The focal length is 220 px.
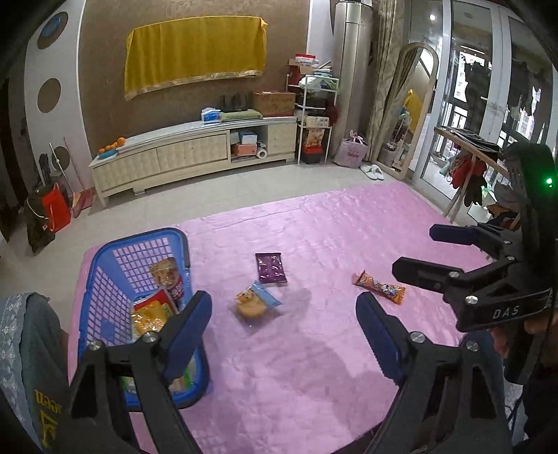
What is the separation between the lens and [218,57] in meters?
1.151

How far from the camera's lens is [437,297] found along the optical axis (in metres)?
0.361

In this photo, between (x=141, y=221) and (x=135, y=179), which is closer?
(x=141, y=221)

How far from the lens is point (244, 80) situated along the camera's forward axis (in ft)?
4.699

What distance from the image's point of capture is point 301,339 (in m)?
0.310

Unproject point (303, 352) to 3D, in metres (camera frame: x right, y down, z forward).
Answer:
(0.033, 0.181, 0.292)

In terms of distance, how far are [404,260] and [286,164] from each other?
173.7cm

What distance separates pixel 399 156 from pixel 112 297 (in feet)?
8.344

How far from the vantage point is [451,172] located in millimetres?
689

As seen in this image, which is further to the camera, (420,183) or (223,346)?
(420,183)

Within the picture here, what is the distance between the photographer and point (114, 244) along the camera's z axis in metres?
0.269

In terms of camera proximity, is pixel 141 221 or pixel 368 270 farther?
pixel 141 221

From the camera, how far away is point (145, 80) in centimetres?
100.7

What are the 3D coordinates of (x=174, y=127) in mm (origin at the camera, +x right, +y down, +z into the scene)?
(-808, -803, 1325)

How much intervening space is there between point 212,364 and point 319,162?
183.9 centimetres

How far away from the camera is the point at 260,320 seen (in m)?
0.332

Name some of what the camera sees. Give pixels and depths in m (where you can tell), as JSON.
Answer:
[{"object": "pink table", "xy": [314, 349], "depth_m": 0.297}, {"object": "grey cloth", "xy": [31, 366]}]

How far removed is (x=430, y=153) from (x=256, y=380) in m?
2.081
